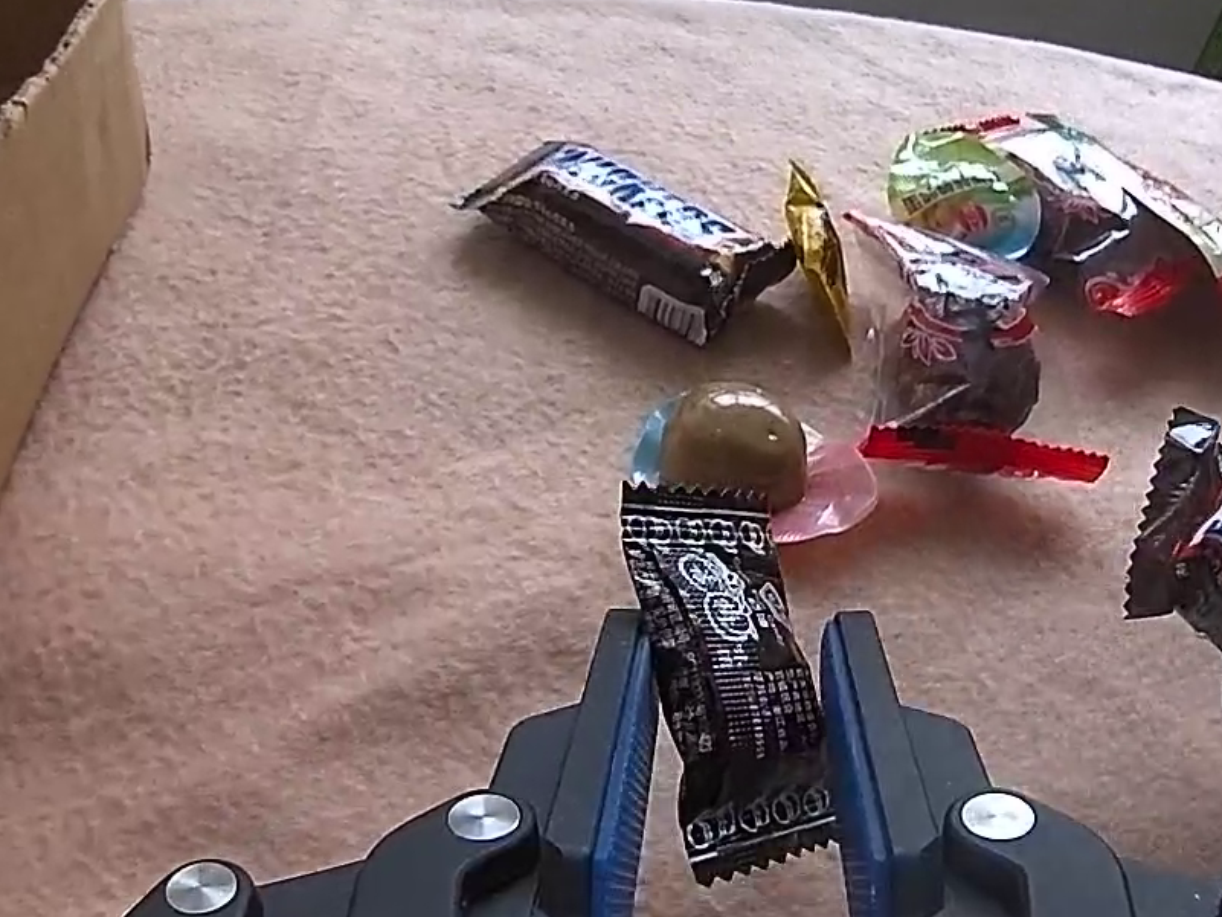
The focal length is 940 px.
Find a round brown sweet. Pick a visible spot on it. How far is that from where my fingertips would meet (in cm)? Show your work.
Where the fingertips would meet: pixel (736, 640), depth ≈ 13.1 cm
Round brown sweet: pixel (726, 438), depth ≈ 17.2 cm
Ahead = object depth − fingertip depth = 17.2 − 13.1 = 4.1 cm
Right of the fingertips ≈ -0.2 cm
Down from the fingertips ≈ -2.7 cm
Straight-line distance = √(ahead² + right² + down²) = √(4.1² + (-0.2)² + (-2.7)²) = 4.9 cm
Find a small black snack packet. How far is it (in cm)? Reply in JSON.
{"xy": [736, 687], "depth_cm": 10.4}
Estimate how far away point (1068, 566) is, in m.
0.185
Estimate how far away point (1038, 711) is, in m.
0.159
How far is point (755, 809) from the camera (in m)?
0.102
